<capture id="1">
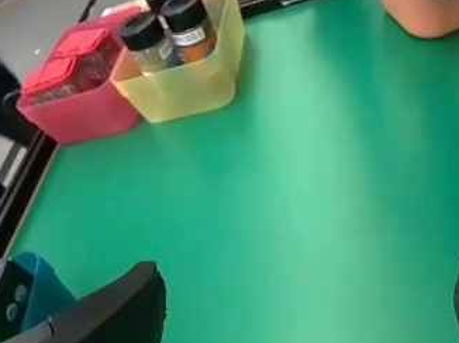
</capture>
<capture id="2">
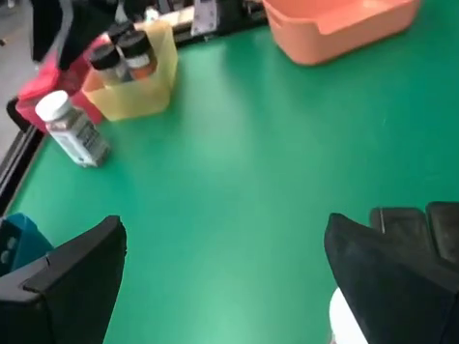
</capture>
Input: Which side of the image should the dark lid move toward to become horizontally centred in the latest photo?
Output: right
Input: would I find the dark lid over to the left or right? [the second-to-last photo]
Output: left
